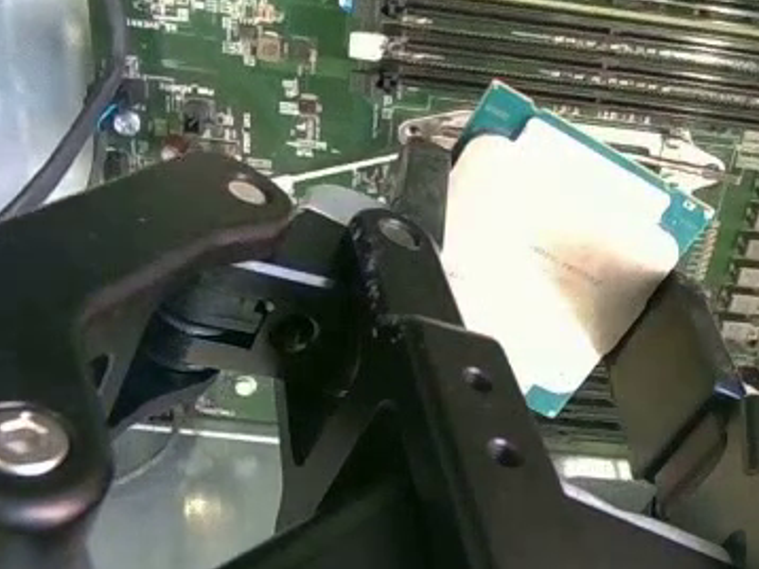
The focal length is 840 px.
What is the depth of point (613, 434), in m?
0.32
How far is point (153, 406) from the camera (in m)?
0.10
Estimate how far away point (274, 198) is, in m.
0.11
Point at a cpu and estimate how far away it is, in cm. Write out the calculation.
Position in the image: (560, 253)
Edges: (450, 172), (635, 320)
Size in pixels = sqrt((635 - 450)**2 + (320 - 172)**2) = 237 px
Physical size ~ 4.3 cm
Depth = focal length * physical size / size in pixels = 840 * 4.3 / 237 = 15.2 cm
